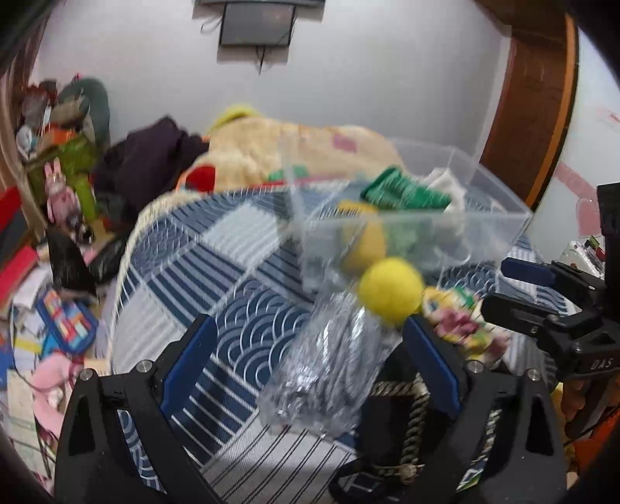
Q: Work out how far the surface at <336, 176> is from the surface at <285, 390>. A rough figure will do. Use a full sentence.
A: A straight line from the surface at <336, 176> to the surface at <285, 390> would be 10 inches long.
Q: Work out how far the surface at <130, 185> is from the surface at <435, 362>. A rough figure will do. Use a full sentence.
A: A straight line from the surface at <130, 185> to the surface at <435, 362> would be 26 inches long.
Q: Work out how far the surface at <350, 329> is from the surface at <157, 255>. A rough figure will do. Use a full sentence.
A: A straight line from the surface at <350, 329> to the surface at <157, 255> would be 8 inches long.
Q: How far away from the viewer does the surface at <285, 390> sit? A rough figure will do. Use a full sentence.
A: From the lens, the surface at <285, 390> is about 4 inches away.
